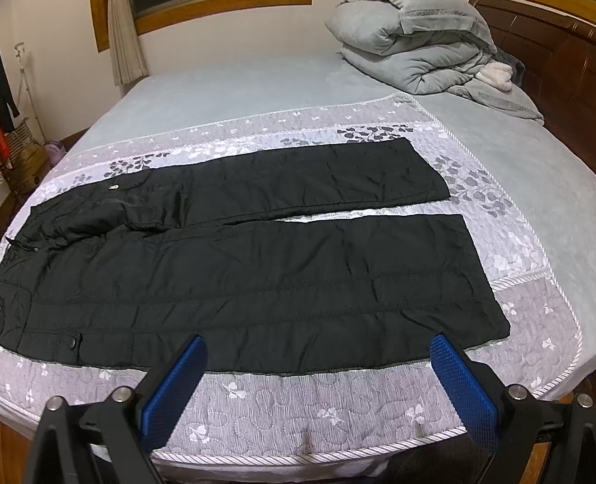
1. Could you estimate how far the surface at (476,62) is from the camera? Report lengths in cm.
81 cm.
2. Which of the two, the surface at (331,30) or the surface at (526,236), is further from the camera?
The surface at (331,30).
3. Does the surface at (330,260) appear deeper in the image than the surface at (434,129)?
No.
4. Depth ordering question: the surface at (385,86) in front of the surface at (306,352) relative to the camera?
No.
